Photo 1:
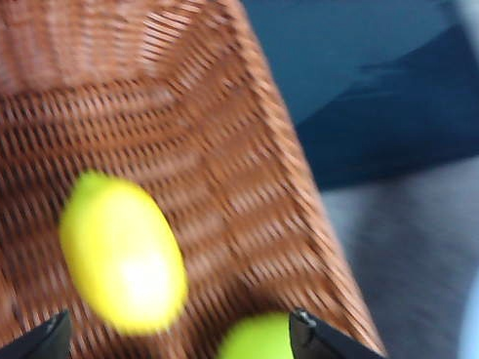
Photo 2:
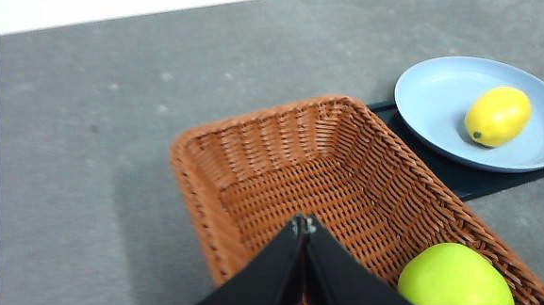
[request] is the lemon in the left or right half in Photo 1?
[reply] Left
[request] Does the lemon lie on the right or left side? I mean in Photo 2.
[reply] Right
